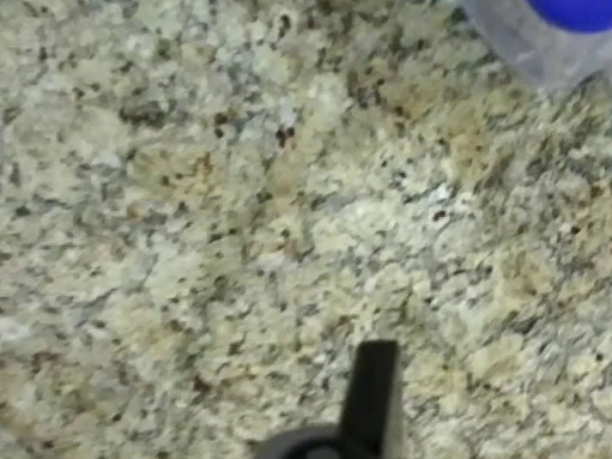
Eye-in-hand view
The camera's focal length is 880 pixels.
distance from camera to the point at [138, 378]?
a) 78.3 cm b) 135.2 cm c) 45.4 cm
c) 45.4 cm
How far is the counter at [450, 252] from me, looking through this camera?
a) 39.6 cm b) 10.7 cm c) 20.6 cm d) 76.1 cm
a) 39.6 cm
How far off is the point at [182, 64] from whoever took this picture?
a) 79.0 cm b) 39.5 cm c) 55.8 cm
b) 39.5 cm
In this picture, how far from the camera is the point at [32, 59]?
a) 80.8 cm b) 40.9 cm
b) 40.9 cm
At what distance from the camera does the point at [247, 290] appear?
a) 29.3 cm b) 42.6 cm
b) 42.6 cm
